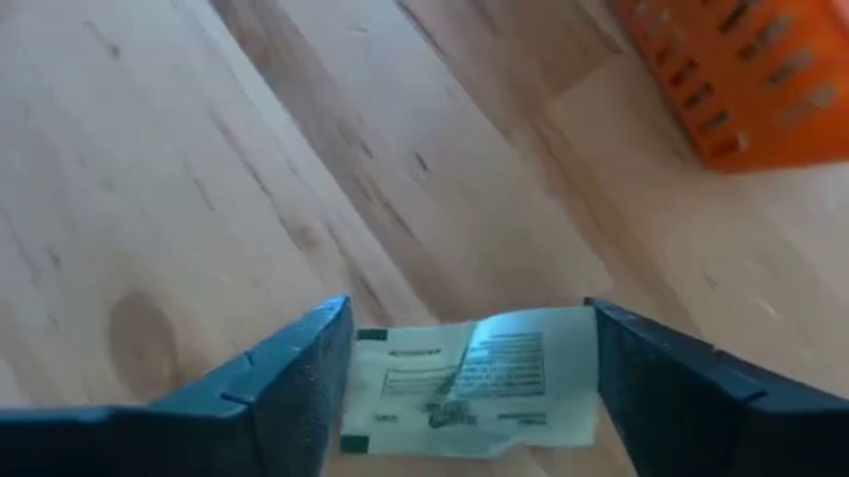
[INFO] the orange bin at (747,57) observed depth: 91 mm
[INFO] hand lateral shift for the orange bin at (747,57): right by 57 mm
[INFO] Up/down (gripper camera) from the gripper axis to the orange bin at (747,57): up
